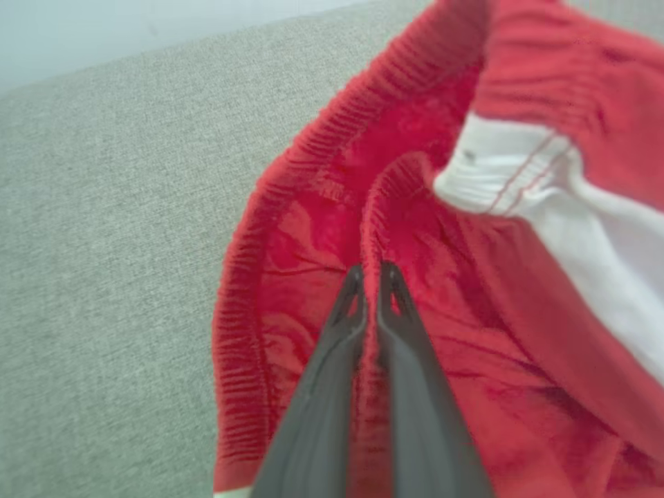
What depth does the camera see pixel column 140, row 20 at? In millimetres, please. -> 331 millimetres
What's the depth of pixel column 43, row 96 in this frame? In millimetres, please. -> 197 millimetres
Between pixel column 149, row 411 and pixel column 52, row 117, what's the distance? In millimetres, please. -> 165 millimetres
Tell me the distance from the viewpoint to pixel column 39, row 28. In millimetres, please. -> 308 millimetres
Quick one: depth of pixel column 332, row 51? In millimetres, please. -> 210 millimetres
